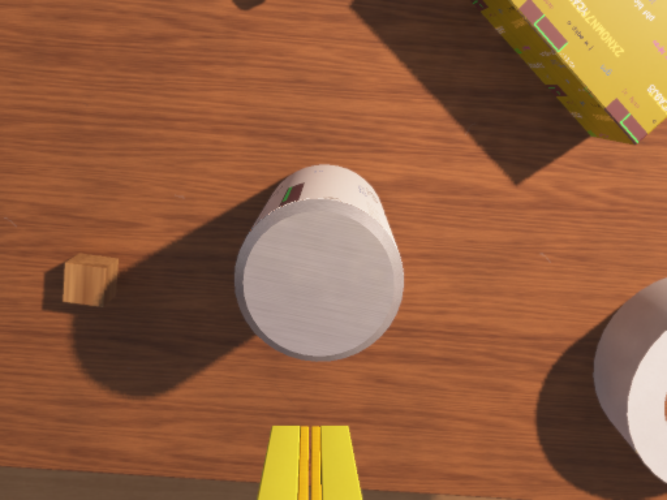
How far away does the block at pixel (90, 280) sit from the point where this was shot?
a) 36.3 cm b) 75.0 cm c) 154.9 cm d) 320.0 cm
a) 36.3 cm
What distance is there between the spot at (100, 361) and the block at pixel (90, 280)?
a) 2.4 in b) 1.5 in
a) 2.4 in
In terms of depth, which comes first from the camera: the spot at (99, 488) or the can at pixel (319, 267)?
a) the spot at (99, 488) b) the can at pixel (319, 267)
b) the can at pixel (319, 267)
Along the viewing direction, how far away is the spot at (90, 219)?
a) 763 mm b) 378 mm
b) 378 mm
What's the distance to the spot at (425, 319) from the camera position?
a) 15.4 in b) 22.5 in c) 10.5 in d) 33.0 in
a) 15.4 in
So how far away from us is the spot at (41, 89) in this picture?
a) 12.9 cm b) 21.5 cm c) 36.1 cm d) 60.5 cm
c) 36.1 cm
